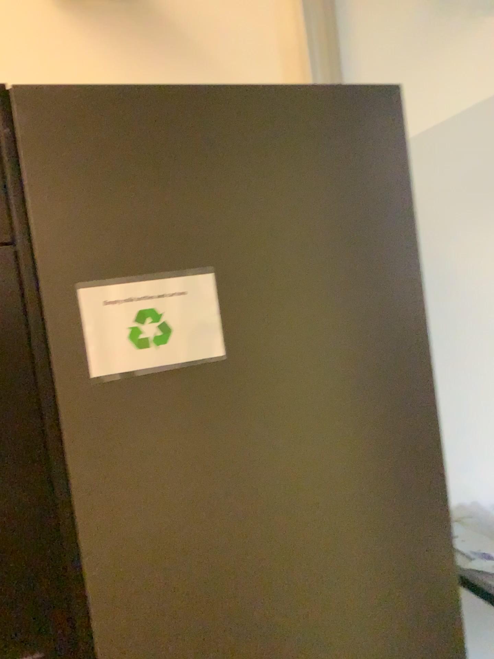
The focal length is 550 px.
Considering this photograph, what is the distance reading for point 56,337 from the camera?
0.81 meters

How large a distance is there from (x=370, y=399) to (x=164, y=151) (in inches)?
21.6

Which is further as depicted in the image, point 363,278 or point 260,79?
point 260,79

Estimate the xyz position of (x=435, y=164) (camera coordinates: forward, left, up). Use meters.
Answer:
(1.74, -0.60, 0.50)

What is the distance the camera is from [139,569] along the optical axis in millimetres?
845

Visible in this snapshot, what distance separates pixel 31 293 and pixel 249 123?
1.45 feet

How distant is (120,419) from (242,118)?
0.52m

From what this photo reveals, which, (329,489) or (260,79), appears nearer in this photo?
(329,489)

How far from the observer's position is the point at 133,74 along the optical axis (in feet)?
4.68

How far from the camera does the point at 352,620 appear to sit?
97 cm

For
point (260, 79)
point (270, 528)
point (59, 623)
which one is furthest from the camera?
point (260, 79)

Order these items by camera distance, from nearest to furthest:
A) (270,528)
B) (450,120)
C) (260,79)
(270,528), (260,79), (450,120)

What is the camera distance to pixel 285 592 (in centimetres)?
93

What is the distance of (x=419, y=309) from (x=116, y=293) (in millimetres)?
554

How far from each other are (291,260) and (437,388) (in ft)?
3.33

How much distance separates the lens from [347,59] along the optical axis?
164 cm

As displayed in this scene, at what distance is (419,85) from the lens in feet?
5.62

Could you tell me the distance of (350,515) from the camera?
0.96 meters

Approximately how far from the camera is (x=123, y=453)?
32.9 inches

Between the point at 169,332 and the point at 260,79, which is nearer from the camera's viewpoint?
the point at 169,332

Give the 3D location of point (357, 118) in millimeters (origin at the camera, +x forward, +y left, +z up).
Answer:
(971, -199, 362)

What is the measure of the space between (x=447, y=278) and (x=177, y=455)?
1.21 m

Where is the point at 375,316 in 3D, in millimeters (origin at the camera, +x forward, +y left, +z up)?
(980, -233, 10)
